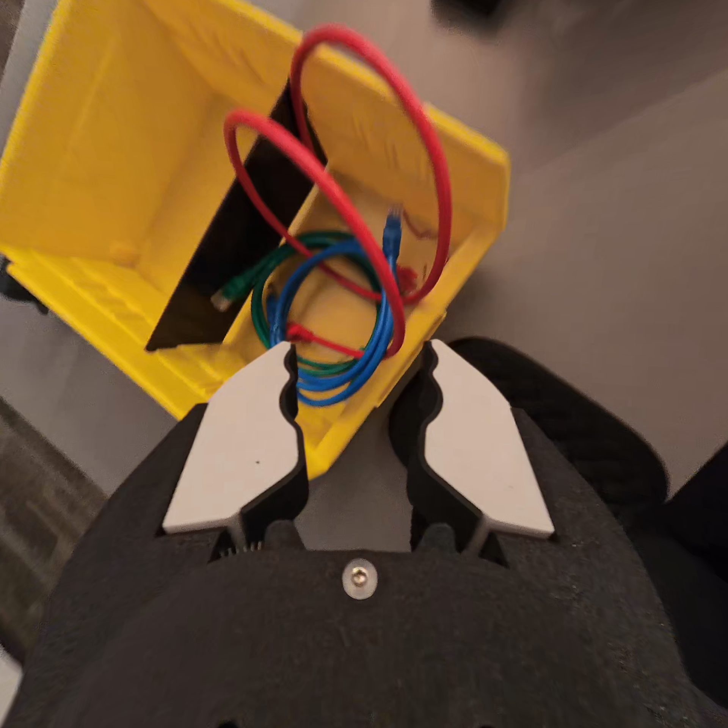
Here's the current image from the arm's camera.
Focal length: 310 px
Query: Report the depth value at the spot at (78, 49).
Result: Approx. 19.8 cm.
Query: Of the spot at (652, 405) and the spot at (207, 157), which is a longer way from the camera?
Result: The spot at (207, 157).
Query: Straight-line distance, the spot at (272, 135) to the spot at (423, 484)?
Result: Approx. 14.0 cm.
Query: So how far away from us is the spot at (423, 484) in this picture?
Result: Approx. 7.2 cm.
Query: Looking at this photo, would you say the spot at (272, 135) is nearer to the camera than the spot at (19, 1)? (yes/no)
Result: Yes.
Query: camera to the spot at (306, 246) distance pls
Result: Approx. 24.5 cm.
